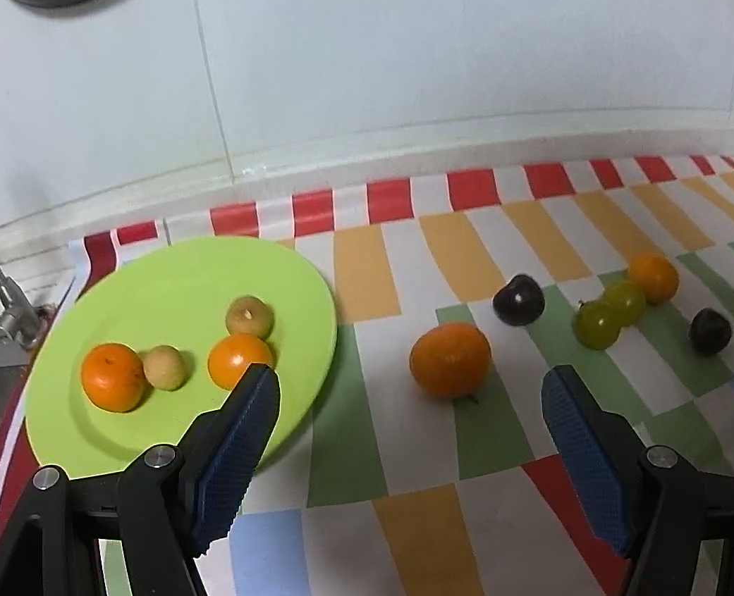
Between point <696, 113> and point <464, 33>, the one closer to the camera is point <464, 33>.
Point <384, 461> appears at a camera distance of 19.5 centimetres.
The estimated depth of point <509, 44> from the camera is 30.8 centimetres.
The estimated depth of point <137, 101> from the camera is 29.7 centimetres.
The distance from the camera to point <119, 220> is 34.5 centimetres.
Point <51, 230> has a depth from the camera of 34.2 centimetres.
